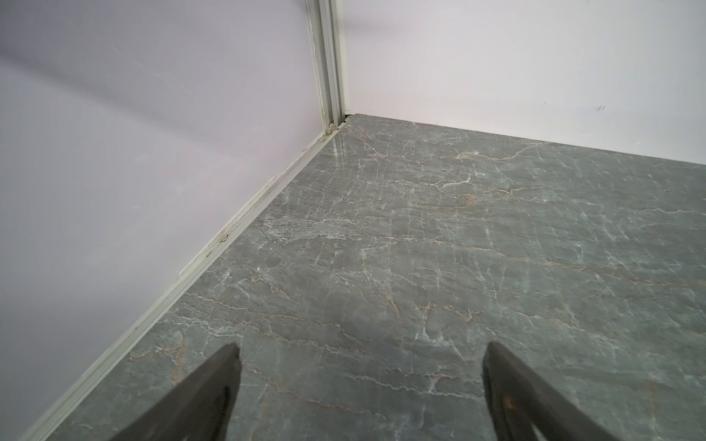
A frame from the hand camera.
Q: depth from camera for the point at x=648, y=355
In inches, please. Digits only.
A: 6.6
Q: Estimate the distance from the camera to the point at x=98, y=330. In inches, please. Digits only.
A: 8.6
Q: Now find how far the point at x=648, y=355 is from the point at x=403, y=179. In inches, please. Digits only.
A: 9.5
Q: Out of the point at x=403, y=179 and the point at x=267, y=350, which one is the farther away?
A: point at x=403, y=179
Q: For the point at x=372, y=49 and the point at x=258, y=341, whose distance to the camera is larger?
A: point at x=372, y=49
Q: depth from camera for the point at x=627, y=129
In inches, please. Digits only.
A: 12.9
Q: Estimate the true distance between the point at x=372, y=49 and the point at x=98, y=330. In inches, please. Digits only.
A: 18.6
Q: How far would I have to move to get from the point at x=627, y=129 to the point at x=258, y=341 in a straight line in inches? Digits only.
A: 19.6
